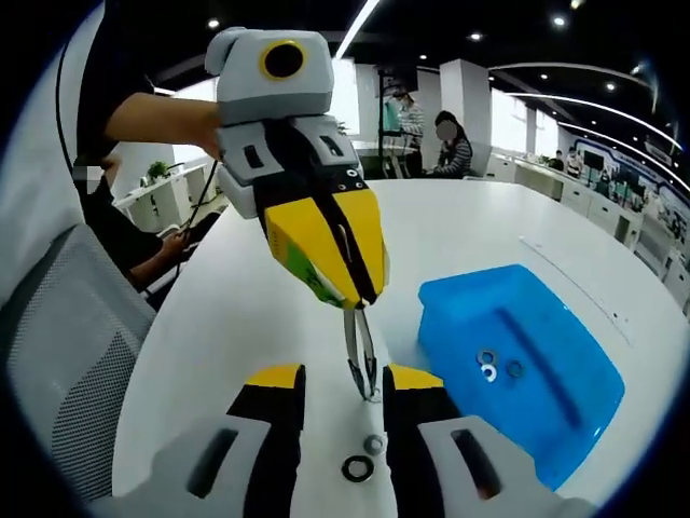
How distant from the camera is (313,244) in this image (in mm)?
81

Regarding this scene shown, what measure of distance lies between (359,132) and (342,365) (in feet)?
14.872

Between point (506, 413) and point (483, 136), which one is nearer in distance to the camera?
point (506, 413)

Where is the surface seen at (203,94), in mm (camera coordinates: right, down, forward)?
(-2802, -3321, 2834)

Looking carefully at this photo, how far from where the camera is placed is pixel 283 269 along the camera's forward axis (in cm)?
27.7

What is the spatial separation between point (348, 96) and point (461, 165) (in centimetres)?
305.1

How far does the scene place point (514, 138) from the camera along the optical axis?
12.056ft

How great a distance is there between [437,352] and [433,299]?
3.9cm

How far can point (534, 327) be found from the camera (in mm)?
149

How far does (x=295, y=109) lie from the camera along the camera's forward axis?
0.122 m

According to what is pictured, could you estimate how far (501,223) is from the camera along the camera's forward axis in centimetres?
38.4

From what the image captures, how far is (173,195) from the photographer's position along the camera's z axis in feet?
7.563

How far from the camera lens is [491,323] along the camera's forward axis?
0.589ft

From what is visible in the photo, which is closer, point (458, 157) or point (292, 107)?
point (292, 107)

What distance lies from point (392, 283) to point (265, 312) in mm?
138

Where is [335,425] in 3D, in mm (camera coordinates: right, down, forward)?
(-7, 105, 120)

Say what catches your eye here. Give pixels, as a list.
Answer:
- slim metal tweezers [361,349]
- blue rectangular plastic container [562,377]

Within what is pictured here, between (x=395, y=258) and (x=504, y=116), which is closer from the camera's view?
(x=395, y=258)
